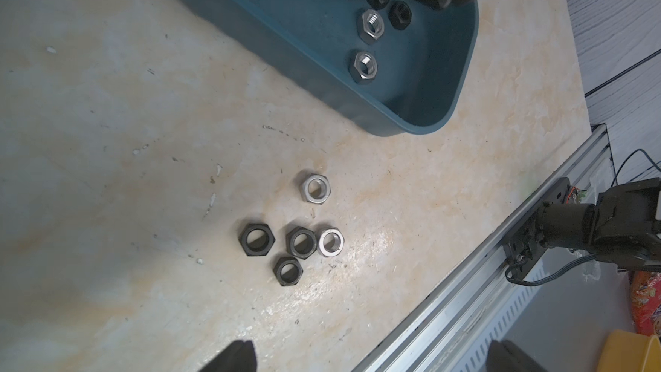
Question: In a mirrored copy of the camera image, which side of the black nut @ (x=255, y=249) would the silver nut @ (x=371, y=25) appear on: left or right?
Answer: left

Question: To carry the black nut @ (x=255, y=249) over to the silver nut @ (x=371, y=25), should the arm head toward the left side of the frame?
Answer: no

